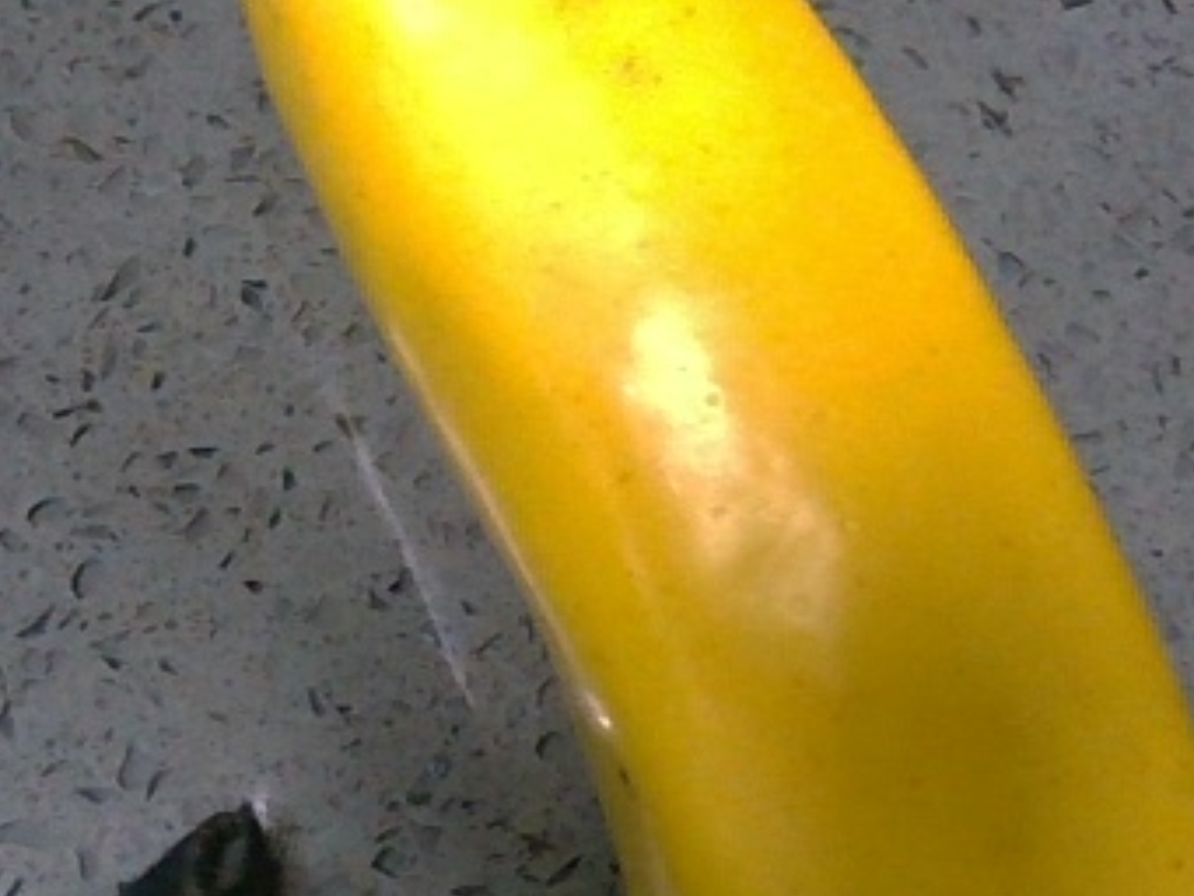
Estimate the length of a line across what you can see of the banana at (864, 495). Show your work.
True size ≈ 3.3 cm
Edges: (533, 602), (1063, 431)
Size in the image = √((1063 − 533)² + (602 − 431)²) = 557 px
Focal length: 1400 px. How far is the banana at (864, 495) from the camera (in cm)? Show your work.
Depth = focal length × true size / size in the image = 1400 × 3.3 / 557 = 8.3 cm
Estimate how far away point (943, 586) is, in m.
0.076
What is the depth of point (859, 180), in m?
0.082
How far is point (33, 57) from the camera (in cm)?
11.8
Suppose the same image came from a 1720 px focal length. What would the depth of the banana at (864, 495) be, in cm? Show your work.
Depth = focal length × true size / size in the image = 1720 × 3.3 / 557 = 10.2 cm
